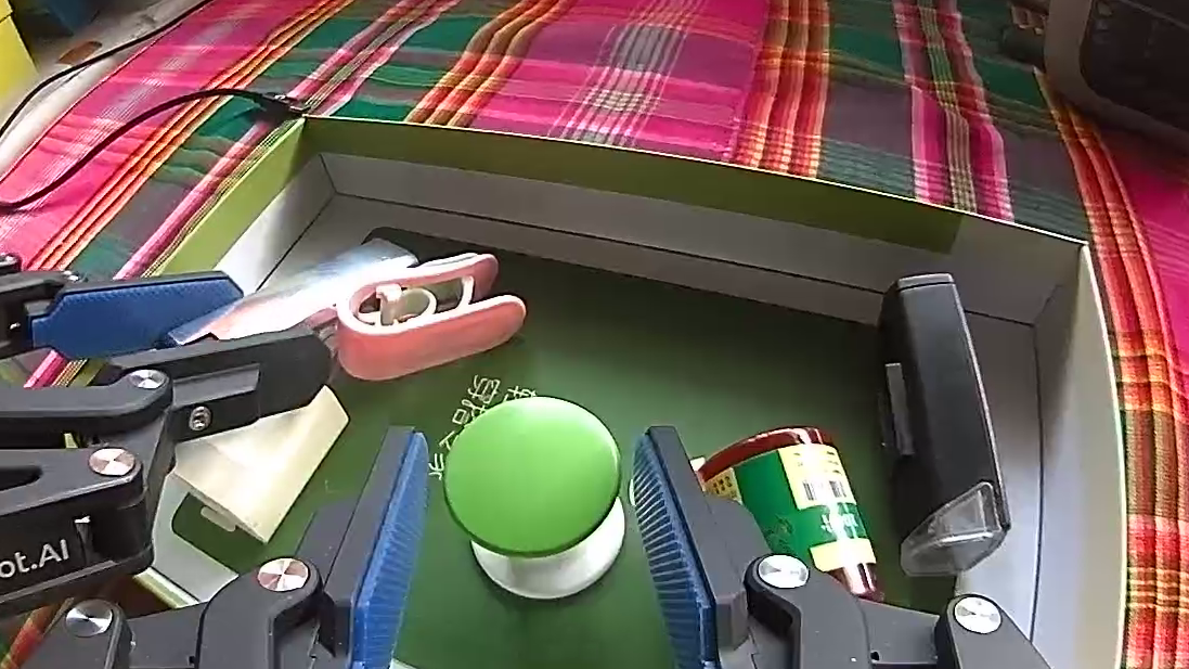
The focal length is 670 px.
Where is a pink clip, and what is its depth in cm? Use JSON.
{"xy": [393, 331], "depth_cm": 15.4}
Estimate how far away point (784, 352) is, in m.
0.163
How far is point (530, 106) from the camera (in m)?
0.256
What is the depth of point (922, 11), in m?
0.286
